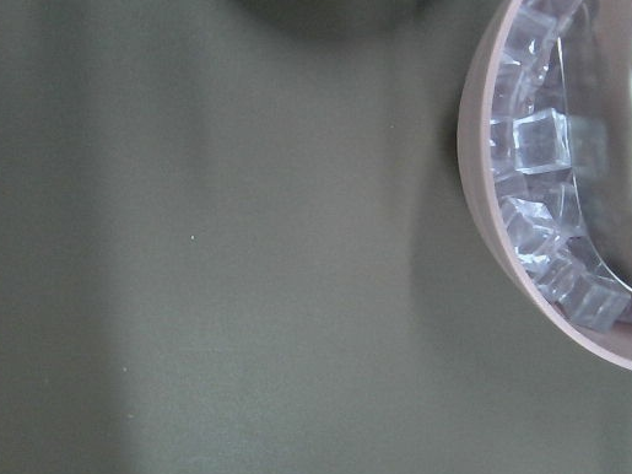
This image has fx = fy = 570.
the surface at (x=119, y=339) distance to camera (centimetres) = 28.5
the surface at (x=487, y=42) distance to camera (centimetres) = 21.4
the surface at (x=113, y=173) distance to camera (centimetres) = 27.5
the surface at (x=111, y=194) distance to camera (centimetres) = 27.6
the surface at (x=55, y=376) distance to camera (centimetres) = 28.2
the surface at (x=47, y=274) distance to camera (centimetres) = 27.6
